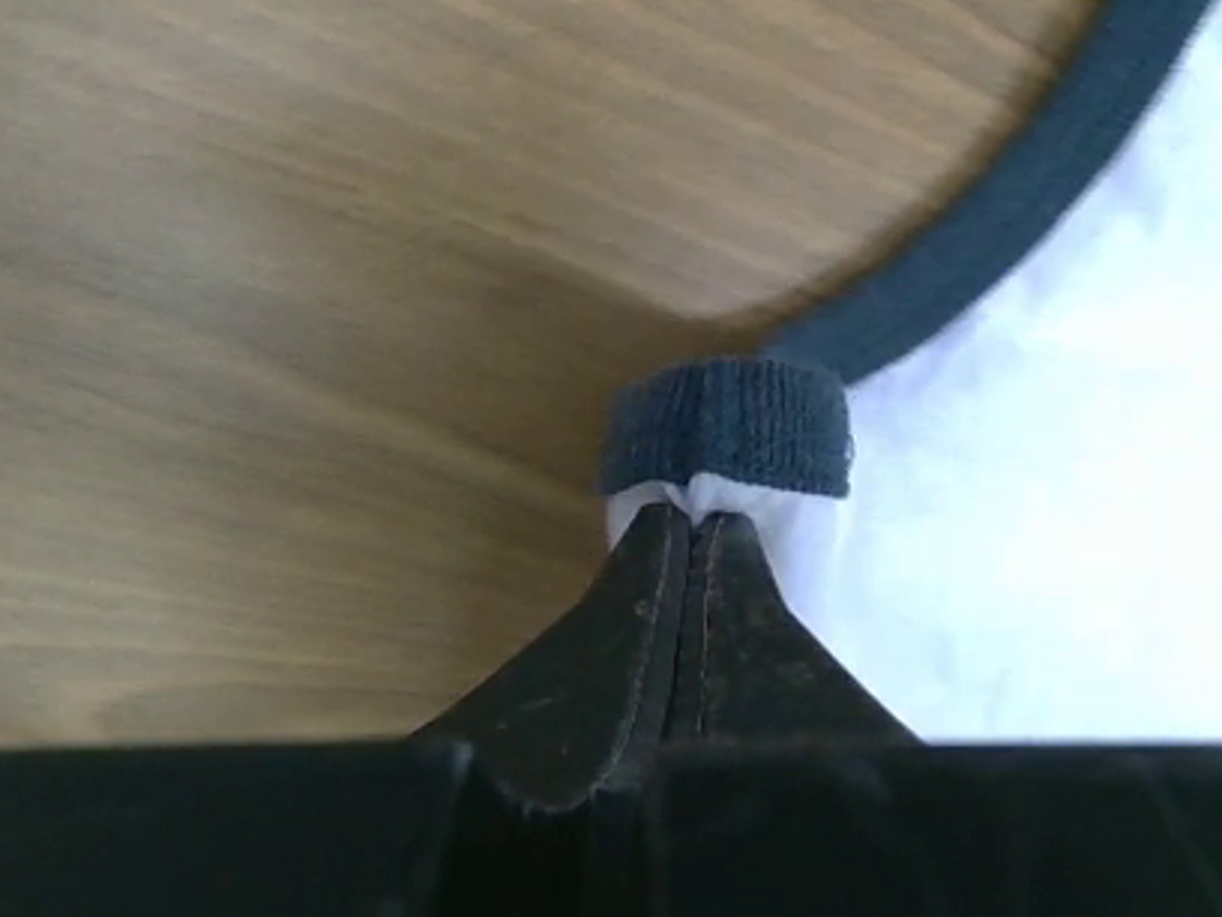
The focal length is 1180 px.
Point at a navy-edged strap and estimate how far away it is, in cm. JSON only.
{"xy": [747, 418], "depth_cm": 15.3}
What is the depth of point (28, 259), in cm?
16.7
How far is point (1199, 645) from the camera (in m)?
0.238
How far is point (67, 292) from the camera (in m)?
0.170
